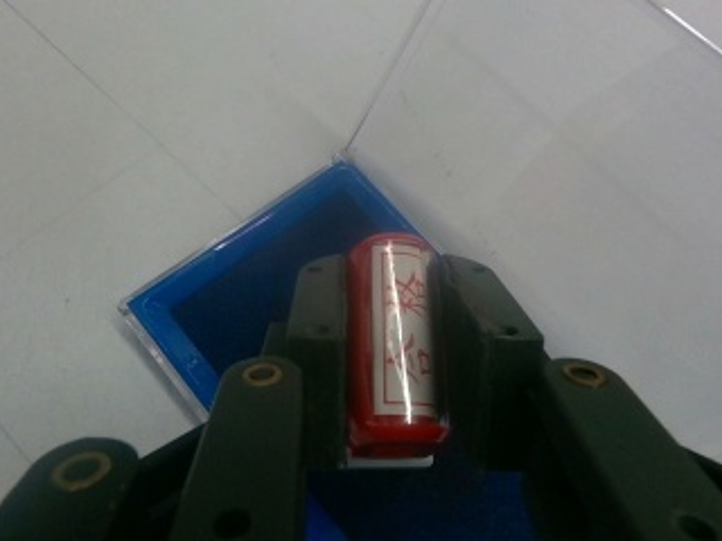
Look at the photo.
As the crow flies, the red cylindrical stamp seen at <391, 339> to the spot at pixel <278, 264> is 6.6 centimetres.
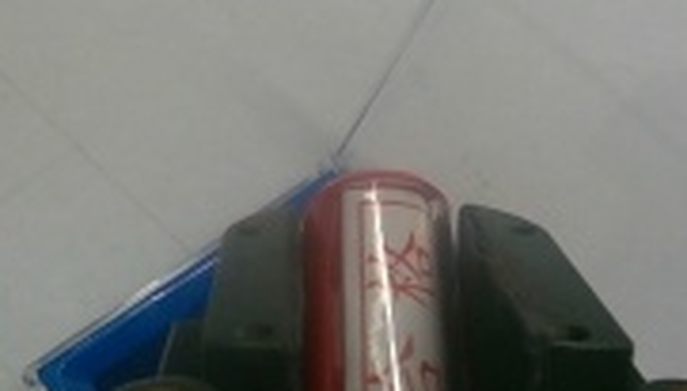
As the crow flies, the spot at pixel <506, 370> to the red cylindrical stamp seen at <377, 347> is 1.6 centimetres.
